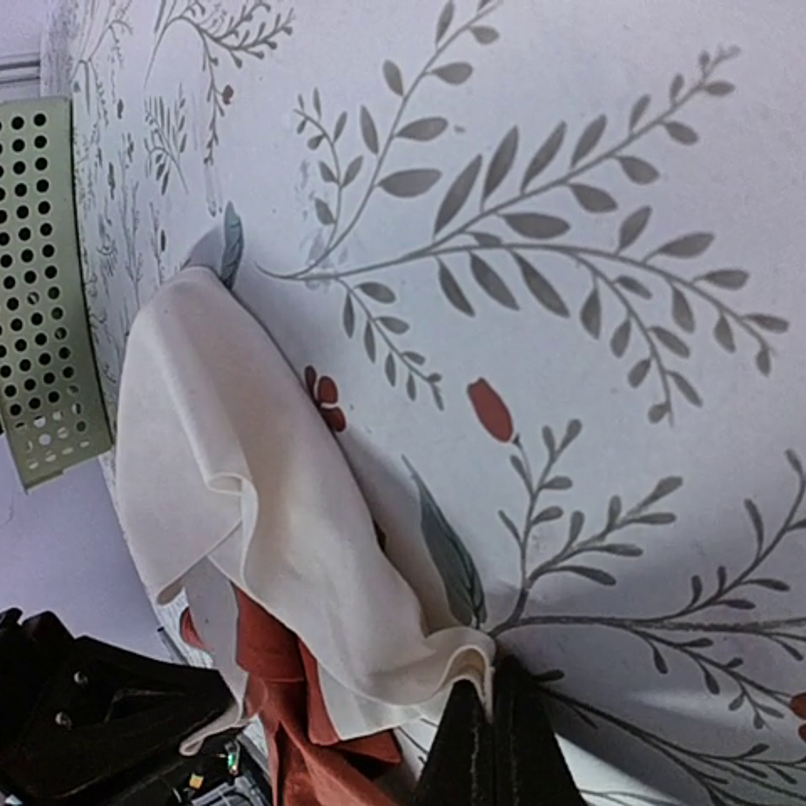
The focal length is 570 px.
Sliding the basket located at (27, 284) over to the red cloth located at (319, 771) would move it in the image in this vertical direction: down.
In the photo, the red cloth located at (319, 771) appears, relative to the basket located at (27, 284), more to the right.
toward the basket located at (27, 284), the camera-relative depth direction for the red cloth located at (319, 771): farther
